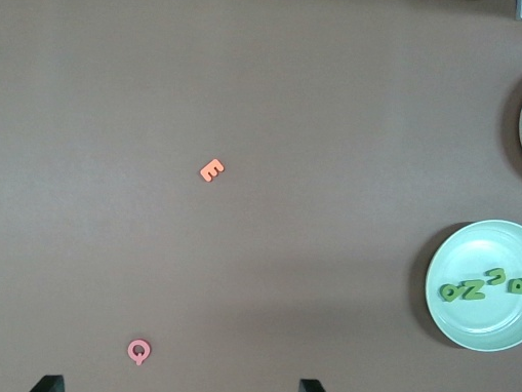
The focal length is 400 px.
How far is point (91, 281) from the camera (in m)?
0.60
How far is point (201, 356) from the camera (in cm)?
60.8
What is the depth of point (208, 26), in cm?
58.0
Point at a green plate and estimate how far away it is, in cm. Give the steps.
Pixel: (487, 317)
Opposite edges: (478, 222), (478, 350)
Apparent size = 350 - 222 = 128 px
True size ≈ 19.4 cm
Depth = focal length * true size / apparent size = 400 * 19.4 / 128 = 60.6 cm
